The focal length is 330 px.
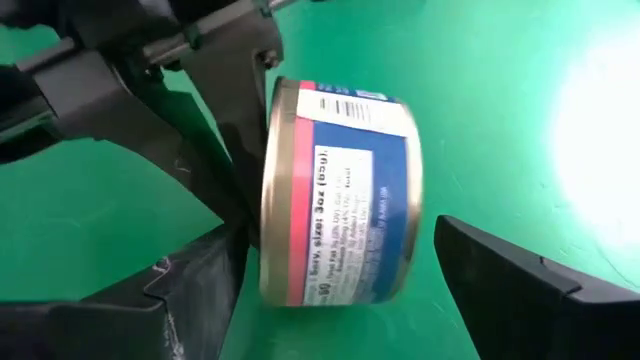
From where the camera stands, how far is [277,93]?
10.1cm

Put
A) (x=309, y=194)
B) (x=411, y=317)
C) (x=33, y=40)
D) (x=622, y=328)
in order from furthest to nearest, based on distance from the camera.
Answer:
(x=33, y=40) → (x=411, y=317) → (x=309, y=194) → (x=622, y=328)

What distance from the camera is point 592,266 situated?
6.06 inches

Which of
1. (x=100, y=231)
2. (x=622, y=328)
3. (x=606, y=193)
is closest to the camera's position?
(x=622, y=328)

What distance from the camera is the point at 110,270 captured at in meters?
0.147

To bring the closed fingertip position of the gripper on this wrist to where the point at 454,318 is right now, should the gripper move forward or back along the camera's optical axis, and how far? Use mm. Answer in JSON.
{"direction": "forward", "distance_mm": 28}

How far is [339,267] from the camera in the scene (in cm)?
9.5

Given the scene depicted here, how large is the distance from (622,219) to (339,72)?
0.642ft

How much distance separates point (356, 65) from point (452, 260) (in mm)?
199

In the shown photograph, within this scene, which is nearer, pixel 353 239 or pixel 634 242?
pixel 353 239

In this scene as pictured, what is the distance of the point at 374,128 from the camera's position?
3.87 inches

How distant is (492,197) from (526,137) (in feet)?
0.208

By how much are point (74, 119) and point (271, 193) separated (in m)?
0.059

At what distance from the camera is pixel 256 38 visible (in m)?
0.092

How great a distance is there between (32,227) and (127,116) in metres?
0.115

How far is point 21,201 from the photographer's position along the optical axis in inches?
6.67

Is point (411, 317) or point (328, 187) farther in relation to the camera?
point (411, 317)

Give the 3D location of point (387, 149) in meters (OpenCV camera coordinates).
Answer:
(0.020, -0.008, 0.095)

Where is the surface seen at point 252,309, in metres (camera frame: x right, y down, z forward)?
(-0.028, 0.056, 0.138)

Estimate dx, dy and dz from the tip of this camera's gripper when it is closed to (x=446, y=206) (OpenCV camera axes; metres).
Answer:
(0.058, -0.003, 0.065)

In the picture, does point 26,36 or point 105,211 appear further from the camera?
point 26,36

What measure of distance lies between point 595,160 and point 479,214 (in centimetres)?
9.5

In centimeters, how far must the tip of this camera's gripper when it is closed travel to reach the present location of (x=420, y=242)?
6.7

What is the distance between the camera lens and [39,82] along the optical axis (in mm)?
90

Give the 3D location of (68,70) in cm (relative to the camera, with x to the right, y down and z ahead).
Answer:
(-7.0, -3.0, 9.0)

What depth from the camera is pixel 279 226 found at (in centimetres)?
8.9

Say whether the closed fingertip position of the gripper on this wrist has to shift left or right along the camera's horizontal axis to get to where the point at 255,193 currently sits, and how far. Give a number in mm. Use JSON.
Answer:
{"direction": "left", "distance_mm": 33}
